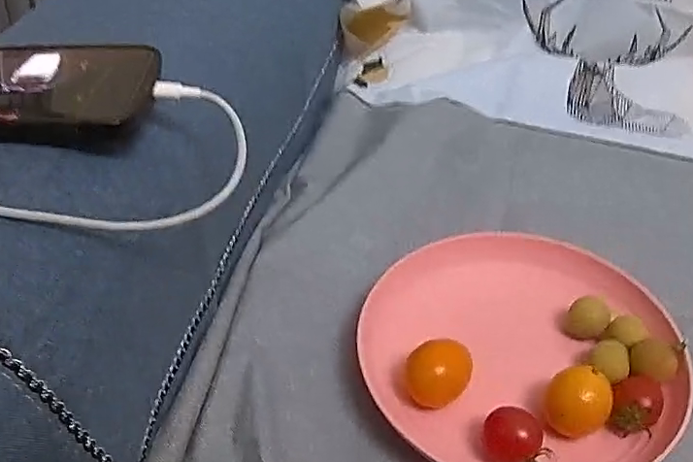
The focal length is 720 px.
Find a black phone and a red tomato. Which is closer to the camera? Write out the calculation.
Black phone: pixel (58, 93), depth ~ 30.6 cm
Red tomato: pixel (511, 435), depth ~ 36.2 cm
Comparison: 30.6 < 36.2
Answer: black phone
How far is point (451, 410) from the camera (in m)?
0.396
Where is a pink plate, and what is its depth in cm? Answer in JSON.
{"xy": [489, 290], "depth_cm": 45.7}
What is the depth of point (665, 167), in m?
0.591
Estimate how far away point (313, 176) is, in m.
0.541
